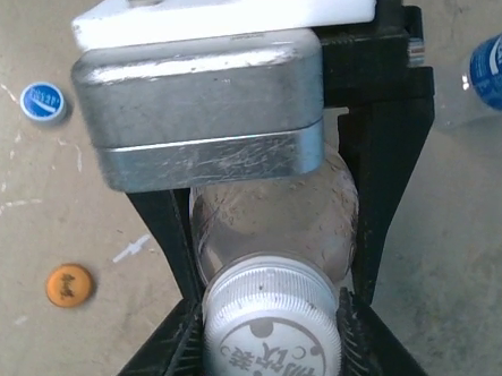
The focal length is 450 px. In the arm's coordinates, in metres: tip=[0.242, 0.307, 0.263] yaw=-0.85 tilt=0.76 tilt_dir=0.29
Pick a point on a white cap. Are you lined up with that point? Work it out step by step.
White cap: at (271, 347)
Spot straight below the gripper: (272, 319)
Offset right in the picture ≈ -0.002 m
Offset up in the picture ≈ -0.005 m
Picture right, in the arm's axes = (cos(yaw), sin(yaw)) = (cos(-0.85), sin(-0.85)) = (0.660, -0.751)
Picture up, in the arm's axes = (-sin(yaw), cos(yaw)) = (0.751, 0.660)
Move = offset right × picture right + offset up × picture up = -0.002 × (0.660, -0.751) + (-0.005) × (0.751, 0.660) = (-0.005, -0.002) m
New position = tip + move = (0.242, 0.307) + (-0.005, -0.002) = (0.237, 0.305) m
Distance to move = √((-0.005)² + (-0.002)²) = 0.005 m
Lined up (within 0.02 m)? 0.005 < 0.02, so yes
